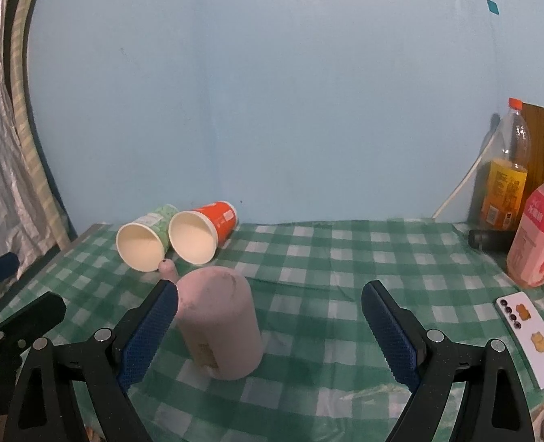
the spot at pixel (x=84, y=330) compared to the spot at pixel (x=342, y=68), nearer ... spot at pixel (x=84, y=330)
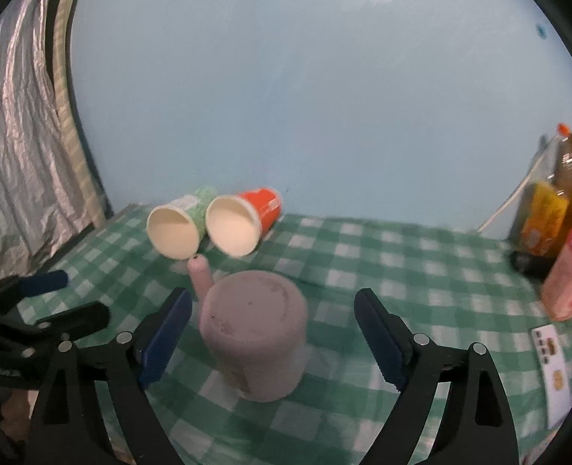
the checked tabletop seen at (x=413, y=272) compared to the pink cup seen at (x=254, y=332), nearer ... pink cup
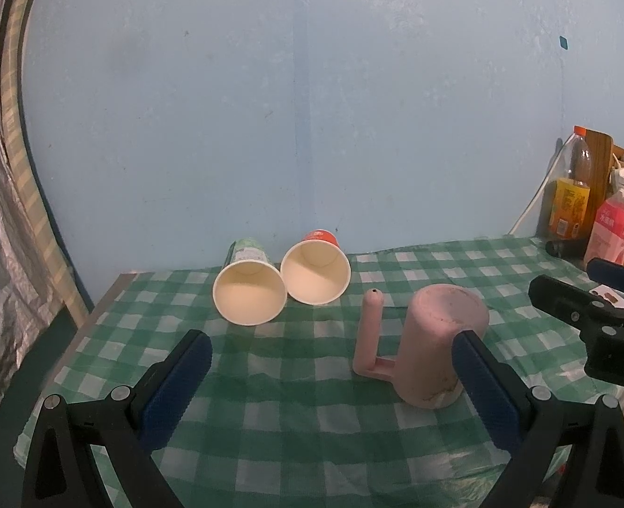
the spot at pixel (x=228, y=142) compared to the green checked tablecloth seen at (x=284, y=423), nearer ... green checked tablecloth seen at (x=284, y=423)
